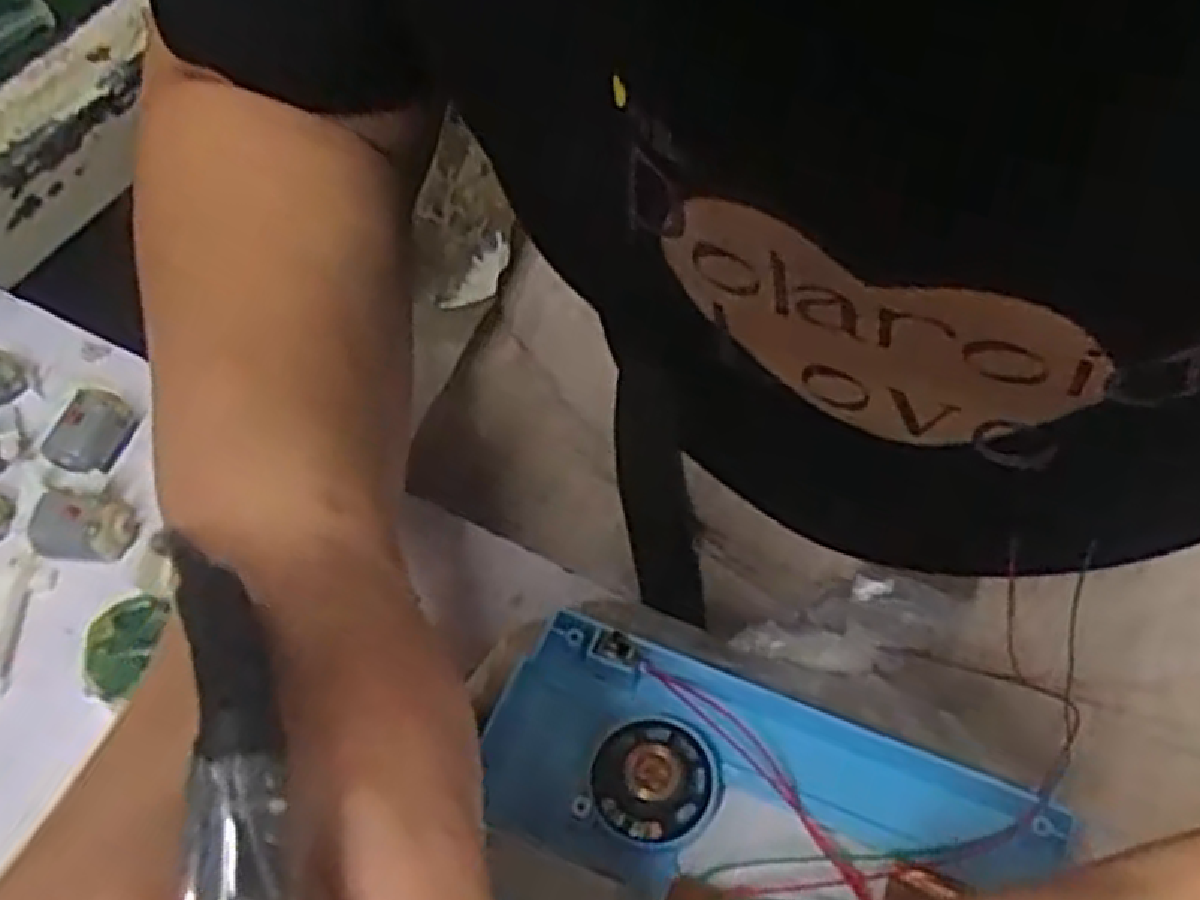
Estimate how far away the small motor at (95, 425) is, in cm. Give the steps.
Opposite edges: (117, 395), (66, 470)
Real span ≈ 3.0 cm
Span in the image = √((117 - 66)² + (470 - 395)²) = 91 px
Focal length ≈ 1130 px
Depth = focal length · real span / span in the image = 1130 · 3.0 / 91 = 37.3 cm
